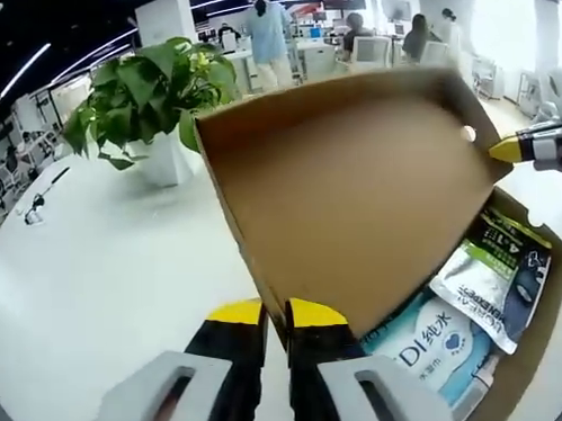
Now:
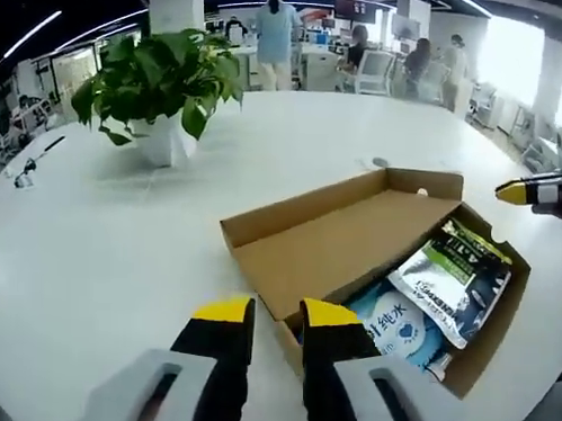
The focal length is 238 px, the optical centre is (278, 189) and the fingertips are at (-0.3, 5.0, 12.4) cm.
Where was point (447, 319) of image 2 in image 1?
[495, 323]
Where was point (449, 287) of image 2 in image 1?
[494, 286]
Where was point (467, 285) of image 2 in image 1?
[512, 280]
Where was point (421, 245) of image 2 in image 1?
[460, 243]
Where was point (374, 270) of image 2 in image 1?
[417, 279]
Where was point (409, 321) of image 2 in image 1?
[455, 330]
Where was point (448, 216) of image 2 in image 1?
[485, 206]
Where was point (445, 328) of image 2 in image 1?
[494, 333]
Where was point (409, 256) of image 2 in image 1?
[449, 256]
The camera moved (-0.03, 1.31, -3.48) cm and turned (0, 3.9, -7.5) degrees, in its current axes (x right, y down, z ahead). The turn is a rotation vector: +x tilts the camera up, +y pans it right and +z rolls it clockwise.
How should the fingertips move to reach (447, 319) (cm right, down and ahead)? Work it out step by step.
Same point in image 1: (495, 323)
Lens distortion: too large to triangulate
Depth by eye ≈ 16.1 cm
Right of the camera ≈ 16.4 cm
Down from the camera ≈ 12.6 cm
From the fingertips = (right, down, depth) - fingertips = (16.4, 12.6, 16.1) - (-0.3, 5.0, 12.4) = (16.7, 7.6, 3.7) cm
Between the fingers? no
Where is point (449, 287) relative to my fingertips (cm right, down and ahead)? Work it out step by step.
Same point in image 1: (494, 286)
Lens distortion: too large to triangulate
Depth by eye ≈ 18.7 cm
Right of the camera ≈ 18.2 cm
Down from the camera ≈ 10.4 cm
From the fingertips = (right, down, depth) - fingertips = (18.2, 10.4, 18.7) - (-0.3, 5.0, 12.4) = (18.5, 5.4, 6.3) cm
Between the fingers? no
